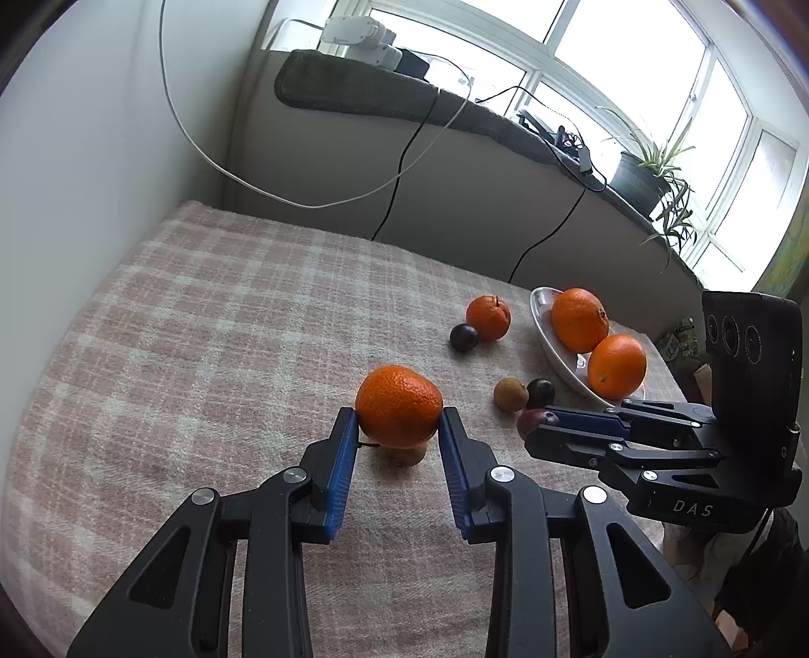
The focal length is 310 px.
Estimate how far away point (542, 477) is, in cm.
18.9
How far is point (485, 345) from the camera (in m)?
0.27
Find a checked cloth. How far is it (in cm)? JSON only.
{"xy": [203, 329], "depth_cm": 17.7}
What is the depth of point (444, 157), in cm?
38.4
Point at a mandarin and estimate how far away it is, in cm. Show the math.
Location: (398, 405)
Opposite edges: (377, 443), (422, 376)
Span in the image = √((422 − 377)² + (443 − 376)²) = 81 px
Physical span ≈ 3.2 cm
Distance = focal length × physical span ÷ span in the image = 310 × 3.2 ÷ 81 = 12.2 cm
